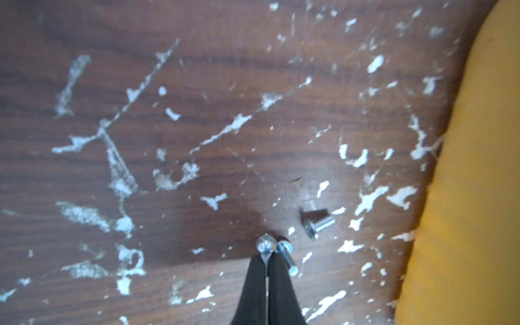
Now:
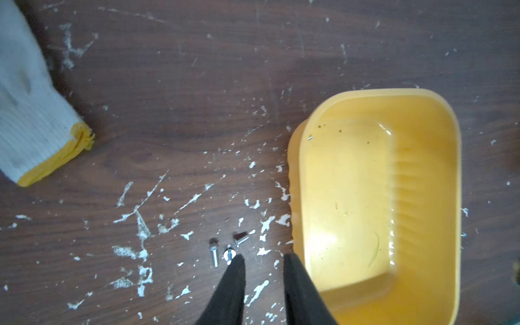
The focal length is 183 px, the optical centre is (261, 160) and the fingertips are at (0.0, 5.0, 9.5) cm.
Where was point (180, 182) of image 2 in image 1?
[206, 79]
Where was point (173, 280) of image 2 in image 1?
[184, 275]
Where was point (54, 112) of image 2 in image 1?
out of view
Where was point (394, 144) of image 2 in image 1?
out of view
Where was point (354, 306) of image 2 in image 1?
out of view
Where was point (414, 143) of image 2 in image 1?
out of view
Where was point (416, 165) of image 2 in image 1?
out of view
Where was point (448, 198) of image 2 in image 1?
out of view
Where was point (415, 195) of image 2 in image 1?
out of view
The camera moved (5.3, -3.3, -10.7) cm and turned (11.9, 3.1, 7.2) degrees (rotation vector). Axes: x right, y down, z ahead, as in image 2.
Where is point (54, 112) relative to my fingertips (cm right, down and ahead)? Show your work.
Same point in image 1: out of view, so can't triangulate
Depth ≈ 15.2 cm
Right of the camera ≈ -17.4 cm
Down from the camera ≈ -3.8 cm
From the fingertips = (right, down, depth) − fingertips = (-17.4, -3.8, 15.2) − (0.0, 5.0, 9.5) = (-17.4, -8.8, 5.7) cm
Between the fingers? no
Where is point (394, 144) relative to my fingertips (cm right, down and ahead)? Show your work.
Same point in image 1: out of view, so can't triangulate
Depth ≈ 22.6 cm
Right of the camera = (x − centre x) × depth / focal length = (394 − 261) × 22.6 / 183 = 16.4 cm
Down from the camera = (y − centre y) × depth / focal length = (144 − 160) × 22.6 / 183 = -2.0 cm
From the fingertips = (right, down, depth) − fingertips = (16.4, -2.0, 22.6) − (0.0, 5.0, 9.5) = (16.4, -7.0, 13.1) cm
Between the fingers? no
